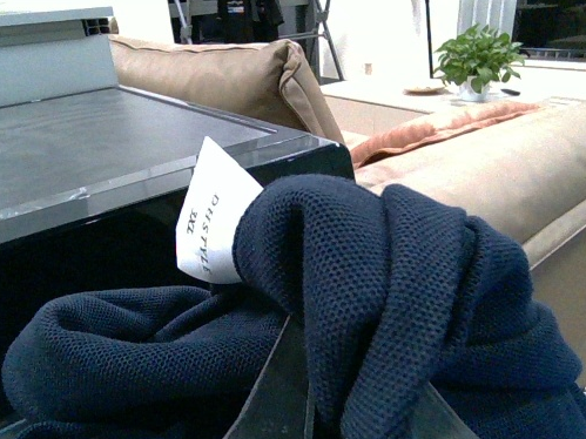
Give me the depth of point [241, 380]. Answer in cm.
8.7 cm.
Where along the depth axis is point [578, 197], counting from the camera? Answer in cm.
70.7 cm.
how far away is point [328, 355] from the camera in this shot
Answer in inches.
2.6 in.
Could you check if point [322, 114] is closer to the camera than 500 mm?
No.
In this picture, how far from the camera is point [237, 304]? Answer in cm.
10.5 cm.
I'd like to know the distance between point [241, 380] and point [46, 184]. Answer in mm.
267 mm.
